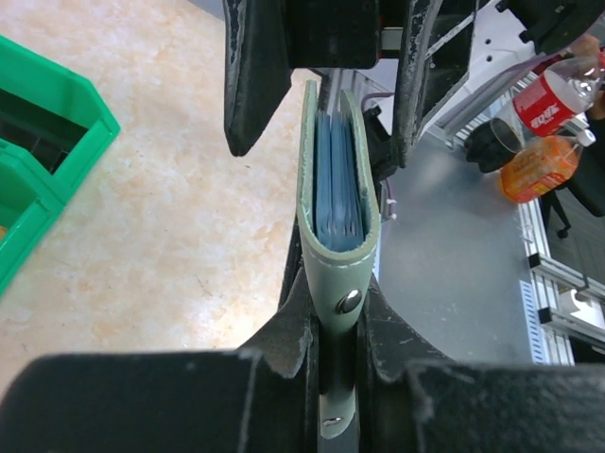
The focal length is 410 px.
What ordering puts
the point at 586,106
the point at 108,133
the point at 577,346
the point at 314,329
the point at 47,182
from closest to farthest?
the point at 314,329
the point at 47,182
the point at 108,133
the point at 586,106
the point at 577,346

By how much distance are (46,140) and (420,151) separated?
2.073ft

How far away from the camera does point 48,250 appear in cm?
43.2

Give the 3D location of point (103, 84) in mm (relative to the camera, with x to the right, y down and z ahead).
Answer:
(-256, -184, 551)

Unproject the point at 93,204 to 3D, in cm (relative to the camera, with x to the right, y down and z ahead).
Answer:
(-23.1, -2.5, 47.3)

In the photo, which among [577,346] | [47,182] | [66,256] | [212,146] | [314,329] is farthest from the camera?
[577,346]

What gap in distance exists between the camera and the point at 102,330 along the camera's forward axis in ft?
1.38

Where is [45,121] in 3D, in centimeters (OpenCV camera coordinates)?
(-28.0, -11.6, 47.1)

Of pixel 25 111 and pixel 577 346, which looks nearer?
pixel 25 111

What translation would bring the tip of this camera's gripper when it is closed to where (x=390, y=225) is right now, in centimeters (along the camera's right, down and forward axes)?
(13.6, -2.2, 53.0)

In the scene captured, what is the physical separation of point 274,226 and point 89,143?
0.784 ft

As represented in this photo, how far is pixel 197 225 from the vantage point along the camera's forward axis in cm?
52.0

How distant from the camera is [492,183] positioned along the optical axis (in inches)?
35.39

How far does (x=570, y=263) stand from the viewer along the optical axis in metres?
2.50

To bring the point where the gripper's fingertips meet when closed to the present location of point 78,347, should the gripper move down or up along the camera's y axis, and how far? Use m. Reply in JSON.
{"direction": "down", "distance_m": 0.096}

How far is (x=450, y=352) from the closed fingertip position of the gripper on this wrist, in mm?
73

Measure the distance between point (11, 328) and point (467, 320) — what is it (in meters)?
0.60

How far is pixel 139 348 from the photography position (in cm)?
42.7

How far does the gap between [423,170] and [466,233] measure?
15.0cm

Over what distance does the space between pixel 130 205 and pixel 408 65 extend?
1.427 ft

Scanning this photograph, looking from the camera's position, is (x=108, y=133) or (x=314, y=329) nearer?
(x=314, y=329)

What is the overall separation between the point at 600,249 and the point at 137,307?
11.115 ft

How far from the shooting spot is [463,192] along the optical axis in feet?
2.70

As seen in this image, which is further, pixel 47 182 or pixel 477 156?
pixel 477 156

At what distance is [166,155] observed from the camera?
21.48 inches

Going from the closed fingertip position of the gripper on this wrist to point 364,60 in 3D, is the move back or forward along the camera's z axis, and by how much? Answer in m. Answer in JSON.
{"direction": "forward", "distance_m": 0.039}

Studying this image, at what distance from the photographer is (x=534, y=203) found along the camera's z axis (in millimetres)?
953
